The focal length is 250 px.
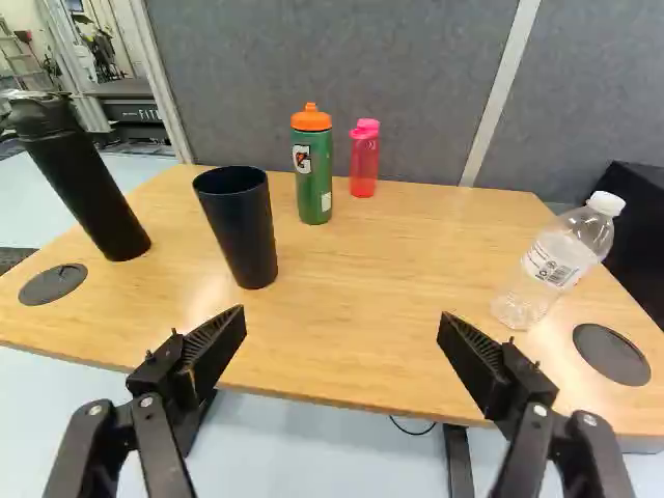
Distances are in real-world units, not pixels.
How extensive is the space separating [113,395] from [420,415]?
1153mm

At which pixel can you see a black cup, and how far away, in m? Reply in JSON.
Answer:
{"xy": [241, 229], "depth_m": 0.317}

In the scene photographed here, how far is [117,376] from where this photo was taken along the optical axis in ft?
3.079

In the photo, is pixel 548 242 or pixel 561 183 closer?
pixel 548 242

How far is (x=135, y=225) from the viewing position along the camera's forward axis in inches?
16.87

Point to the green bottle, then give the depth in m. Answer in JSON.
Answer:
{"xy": [313, 174], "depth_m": 0.466}

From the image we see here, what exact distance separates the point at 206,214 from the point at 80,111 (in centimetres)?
367.9

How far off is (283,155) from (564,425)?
798 mm

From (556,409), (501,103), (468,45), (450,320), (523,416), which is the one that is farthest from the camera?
(501,103)

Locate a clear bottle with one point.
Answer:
[555,265]

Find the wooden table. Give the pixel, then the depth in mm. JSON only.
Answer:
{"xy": [385, 249], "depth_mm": 485}

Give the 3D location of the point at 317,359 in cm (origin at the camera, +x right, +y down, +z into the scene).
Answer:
(-2.9, 12.9, 31.5)

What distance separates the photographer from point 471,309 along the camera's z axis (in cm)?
38.2

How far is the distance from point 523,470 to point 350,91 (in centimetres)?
73.6

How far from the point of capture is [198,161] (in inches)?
31.05

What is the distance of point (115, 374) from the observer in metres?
0.944

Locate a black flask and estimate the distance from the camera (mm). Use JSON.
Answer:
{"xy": [89, 192], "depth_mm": 357}

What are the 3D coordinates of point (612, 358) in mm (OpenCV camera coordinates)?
(369, 135, 321)

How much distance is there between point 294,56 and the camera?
0.588 metres

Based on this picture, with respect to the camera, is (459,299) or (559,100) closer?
(459,299)

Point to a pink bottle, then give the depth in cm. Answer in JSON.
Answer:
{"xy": [363, 162], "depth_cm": 57.9}

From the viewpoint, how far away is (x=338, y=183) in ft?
2.327

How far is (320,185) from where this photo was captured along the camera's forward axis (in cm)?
48.3
